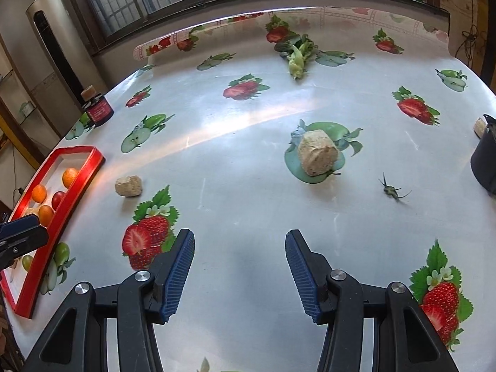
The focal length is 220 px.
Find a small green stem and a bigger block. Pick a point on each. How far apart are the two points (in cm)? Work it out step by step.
Small green stem: at (391, 190), depth: about 15.8 cm
Bigger block: at (317, 153), depth: about 16.9 cm
Difference across the image: about 7.8 cm
Depth difference = 16.9 - 15.8 = 1.1 cm
Distance = sqrt(difference across the image^2 + depth difference^2) = sqrt(7.8^2 + 1.1^2) = 7.9 cm
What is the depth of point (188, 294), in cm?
15.0
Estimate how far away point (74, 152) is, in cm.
32.5
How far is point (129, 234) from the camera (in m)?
0.200
